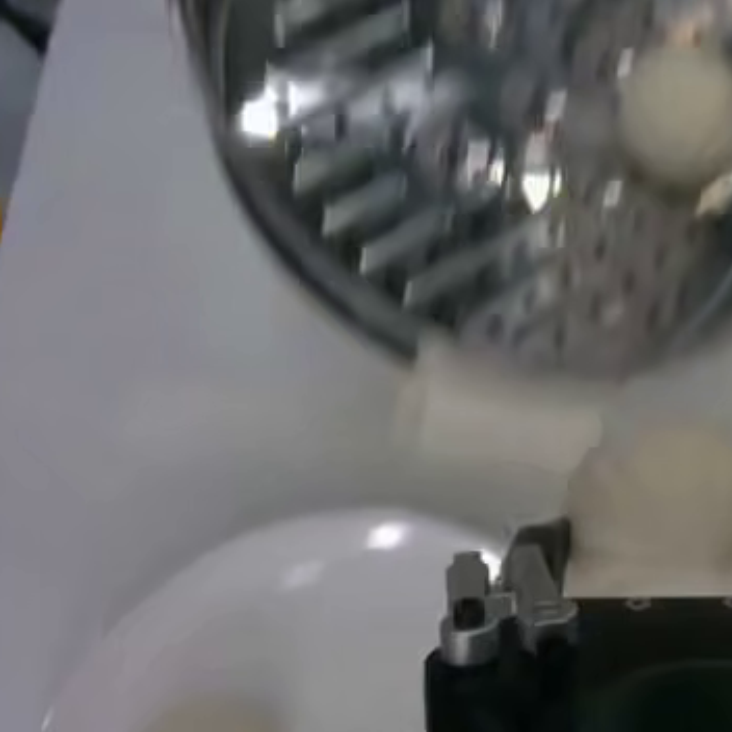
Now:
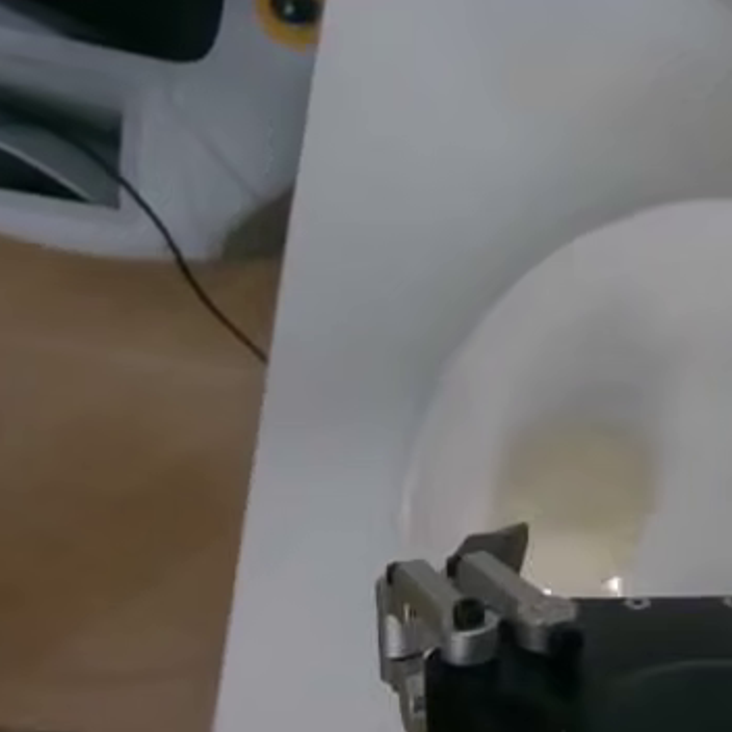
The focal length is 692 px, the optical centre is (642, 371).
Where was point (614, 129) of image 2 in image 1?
[242, 452]
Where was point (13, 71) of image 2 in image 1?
out of view
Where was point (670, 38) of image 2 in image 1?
[293, 375]
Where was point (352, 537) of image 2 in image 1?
out of view
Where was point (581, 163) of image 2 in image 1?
[211, 482]
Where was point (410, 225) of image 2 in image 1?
[41, 554]
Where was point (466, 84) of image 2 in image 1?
[102, 429]
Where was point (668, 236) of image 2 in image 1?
[279, 545]
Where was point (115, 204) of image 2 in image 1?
out of view
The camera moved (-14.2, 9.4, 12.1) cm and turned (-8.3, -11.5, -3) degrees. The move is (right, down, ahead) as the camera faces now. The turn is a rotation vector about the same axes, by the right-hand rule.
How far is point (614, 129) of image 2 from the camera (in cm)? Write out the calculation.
Same point in image 1: (242, 452)
Lens distortion: small
Corrected for the turn = (242, 452) rotated by (8.3, 11.5, 3) degrees = (411, 333)
Shift in y = 333 - 129 = 204 px
Pixels from centre = 333 - 371 = -38 px
Depth = (focal length * move down - pixels from centre * move ahead) / shift = (692 * 9.4 - (-38) * 12.1) / 204 = (6504.8 - (-459.8)) / 204 = 6964.6 / 204 = 34.1 cm
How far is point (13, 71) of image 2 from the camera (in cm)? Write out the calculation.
Same point in image 1: out of view, so can't triangulate
Depth by eye ≈ 76.8 cm
